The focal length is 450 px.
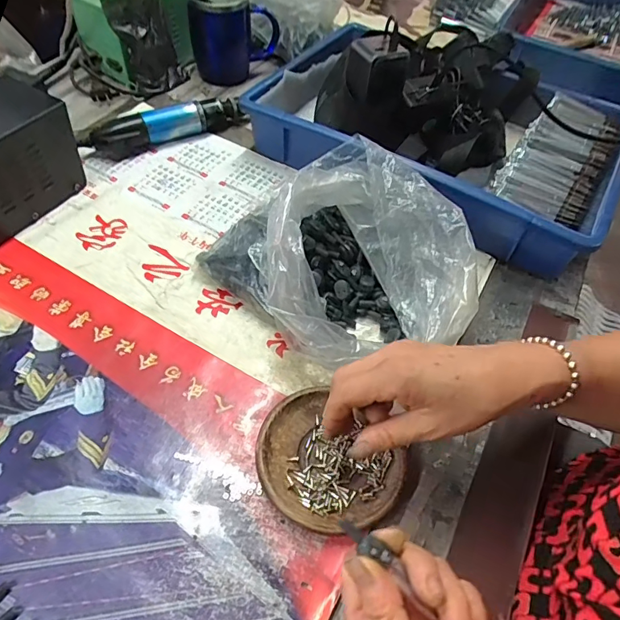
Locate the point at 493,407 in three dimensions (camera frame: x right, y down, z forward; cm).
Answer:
(11.7, 6.2, 28.8)

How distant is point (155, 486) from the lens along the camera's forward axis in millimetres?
348

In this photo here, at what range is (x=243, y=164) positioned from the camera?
1.889ft

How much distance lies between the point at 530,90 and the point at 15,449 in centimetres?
69.7

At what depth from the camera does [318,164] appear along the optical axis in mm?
453

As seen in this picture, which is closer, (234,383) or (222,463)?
(222,463)

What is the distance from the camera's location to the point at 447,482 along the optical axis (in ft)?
1.19

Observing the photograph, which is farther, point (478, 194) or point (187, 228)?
point (187, 228)

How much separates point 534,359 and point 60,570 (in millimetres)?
356

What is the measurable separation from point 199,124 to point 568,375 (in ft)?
1.68

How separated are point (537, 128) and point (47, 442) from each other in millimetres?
611

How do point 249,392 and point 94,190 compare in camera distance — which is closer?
point 249,392

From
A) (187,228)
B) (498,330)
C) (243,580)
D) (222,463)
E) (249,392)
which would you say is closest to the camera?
(243,580)

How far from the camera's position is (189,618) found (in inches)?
11.80

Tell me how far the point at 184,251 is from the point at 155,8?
1.184 ft

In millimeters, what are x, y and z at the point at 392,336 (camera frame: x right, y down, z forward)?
(76, 24, 418)

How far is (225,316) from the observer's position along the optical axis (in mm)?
445

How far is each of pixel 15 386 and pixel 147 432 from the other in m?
0.12

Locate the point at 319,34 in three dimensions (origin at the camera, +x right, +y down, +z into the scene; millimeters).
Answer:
(15, -420, 689)

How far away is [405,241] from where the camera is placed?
1.425 feet

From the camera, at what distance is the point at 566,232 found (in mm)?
427

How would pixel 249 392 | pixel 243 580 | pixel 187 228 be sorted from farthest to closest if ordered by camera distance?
pixel 187 228, pixel 249 392, pixel 243 580

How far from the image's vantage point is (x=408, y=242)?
435 mm
